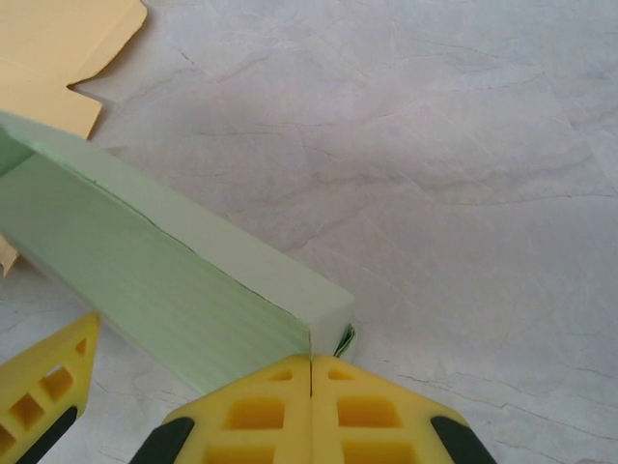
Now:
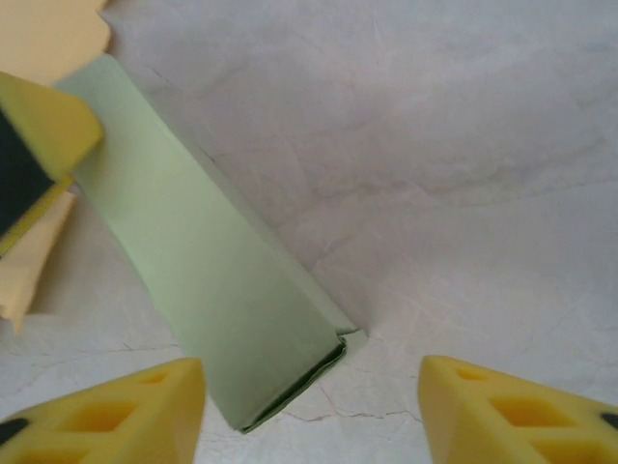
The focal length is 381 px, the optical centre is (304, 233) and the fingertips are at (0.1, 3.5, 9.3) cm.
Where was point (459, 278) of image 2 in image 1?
[442, 271]
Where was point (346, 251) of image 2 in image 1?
[337, 234]
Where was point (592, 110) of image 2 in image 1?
[584, 130]
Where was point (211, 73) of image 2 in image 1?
[234, 61]
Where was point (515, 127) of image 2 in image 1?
[510, 137]
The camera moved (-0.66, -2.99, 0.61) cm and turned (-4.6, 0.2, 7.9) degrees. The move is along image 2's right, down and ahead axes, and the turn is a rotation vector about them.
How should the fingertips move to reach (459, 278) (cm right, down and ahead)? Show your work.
Same point in image 1: (442, 271)
Lens distortion: small
Without the rotation = (442, 271) rotated by (4.6, -0.2, -7.9) degrees = (442, 221)
Parallax in y = 221 - 278 = -57 px
Pixels from centre = 221 - 233 = -12 px
Depth = (focal length * move down - pixels from centre * move ahead) / parallax = (381 * (-2.99) - (-12) * 0.61) / (-57) = (-1139.19 - (-7.32)) / (-57) = -1131.87 / (-57) = 19.9 cm
Right of the camera = (x - centre x) * depth / focal length = (459 - 304) * 19.9 / 381 = 8.1 cm
Down from the camera = (y - centre y) * depth / focal length = (278 - 233) * 19.9 / 381 = 2.4 cm
Offset = (right, down, depth) - fingertips = (8.1, 2.4, 19.9) - (0.1, 3.5, 9.3) = (8.0, -1.1, 10.6) cm
Is that point where the fingertips would close? no
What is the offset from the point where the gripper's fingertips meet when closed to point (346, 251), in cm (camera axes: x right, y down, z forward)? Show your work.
Same point in image 1: (337, 234)
Lens distortion: small
Without the rotation = (337, 234) rotated by (4.6, -0.2, -7.9) degrees = (333, 199)
Parallax in y = 199 - 251 = -52 px
Pixels from centre = 199 - 233 = -34 px
Depth = (focal length * move down - pixels from centre * move ahead) / parallax = (381 * (-2.99) - (-34) * 0.61) / (-52) = (-1139.19 - (-20.74)) / (-52) = -1118.45 / (-52) = 21.5 cm
Right of the camera = (x - centre x) * depth / focal length = (346 - 304) * 21.5 / 381 = 2.4 cm
Down from the camera = (y - centre y) * depth / focal length = (251 - 233) * 21.5 / 381 = 1.0 cm
Offset = (right, down, depth) - fingertips = (2.4, 1.0, 21.5) - (0.1, 3.5, 9.3) = (2.3, -2.5, 12.2) cm
Is that point where the fingertips would close? no
